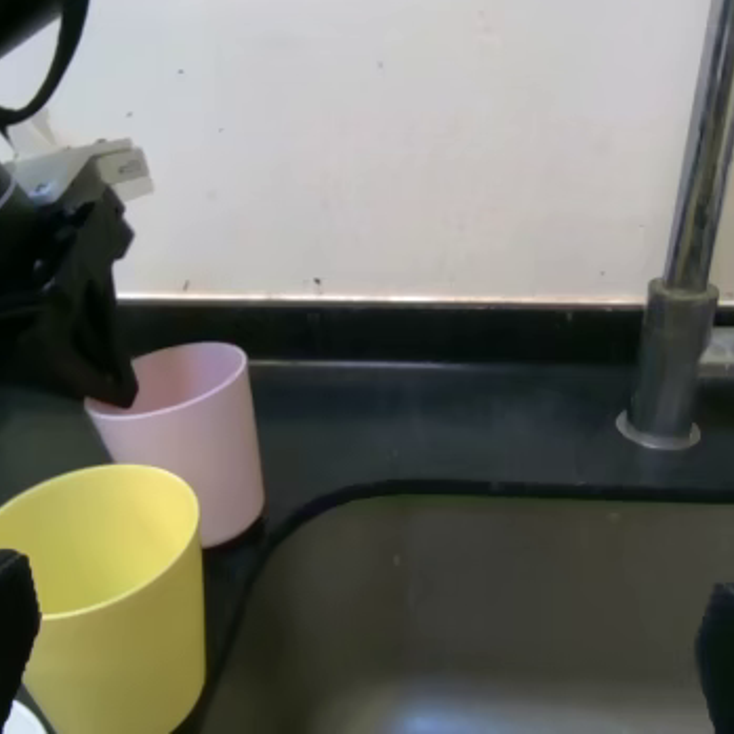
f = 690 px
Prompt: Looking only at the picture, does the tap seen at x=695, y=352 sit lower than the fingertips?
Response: No

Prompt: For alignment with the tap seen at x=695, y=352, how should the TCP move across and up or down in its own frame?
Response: Right by 17.5 cm, down by 9.8 cm

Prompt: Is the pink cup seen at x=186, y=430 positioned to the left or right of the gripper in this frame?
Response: Left

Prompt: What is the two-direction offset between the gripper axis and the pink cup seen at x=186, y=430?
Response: Left by 8.2 cm, down by 9.1 cm

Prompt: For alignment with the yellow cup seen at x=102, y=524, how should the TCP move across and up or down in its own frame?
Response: Left by 10.6 cm, down by 10.6 cm

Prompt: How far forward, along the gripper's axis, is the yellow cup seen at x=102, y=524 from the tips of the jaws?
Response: 13.5 cm

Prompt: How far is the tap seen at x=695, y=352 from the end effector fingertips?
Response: 33.6 cm

